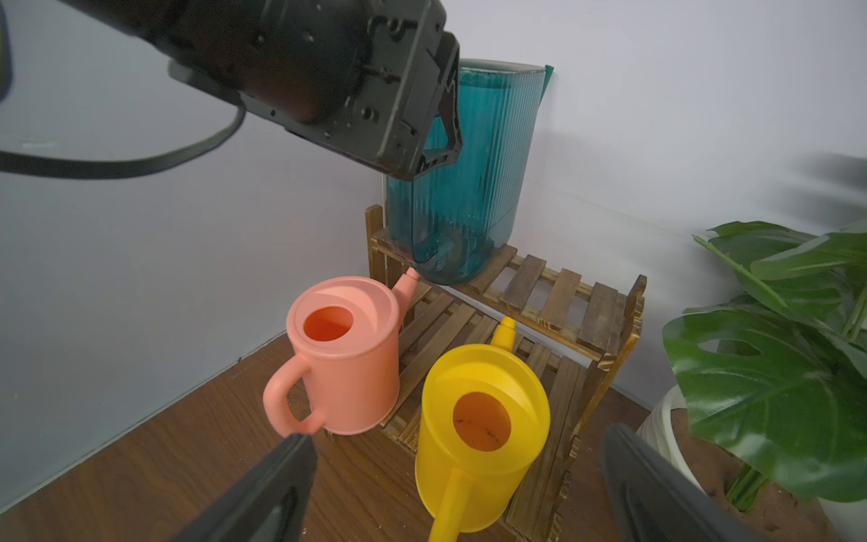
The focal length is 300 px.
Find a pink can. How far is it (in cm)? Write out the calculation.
Position in the image: (347, 375)
Opposite edges: (292, 344), (398, 362)
Size in pixels = sqrt((398 - 292)**2 + (362 - 344)**2) = 108 px
Actual size ~ 9.8 cm
Distance = focal length * actual size / size in pixels = 300 * 9.8 / 108 = 27.2 cm
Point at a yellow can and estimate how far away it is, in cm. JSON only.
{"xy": [469, 478], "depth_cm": 18.9}
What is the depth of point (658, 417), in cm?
35.2
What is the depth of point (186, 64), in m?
0.111
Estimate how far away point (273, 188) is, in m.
0.518
